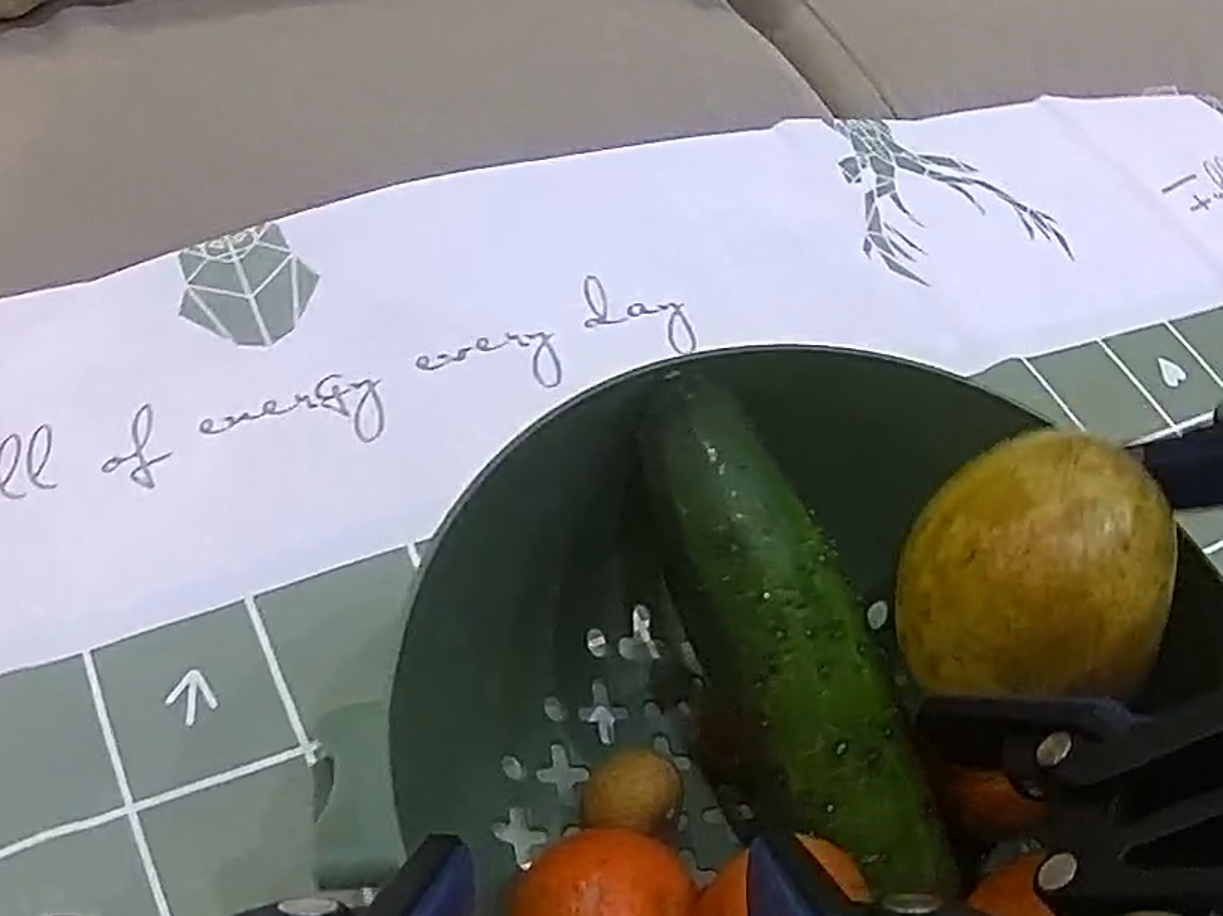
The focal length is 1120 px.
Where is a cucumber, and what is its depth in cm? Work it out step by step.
Pixel: (772, 616)
Edges: (703, 678), (863, 616)
Span in pixels = sqrt((863 - 703)^2 + (678 - 616)^2) = 172 px
Actual span ≈ 3.8 cm
Distance = focal length * actual span / span in pixels = 1120 * 3.8 / 172 = 24.7 cm
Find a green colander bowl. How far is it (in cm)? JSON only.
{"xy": [540, 656], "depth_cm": 27.8}
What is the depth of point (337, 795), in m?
0.184
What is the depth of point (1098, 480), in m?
0.211
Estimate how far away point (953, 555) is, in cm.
22.2
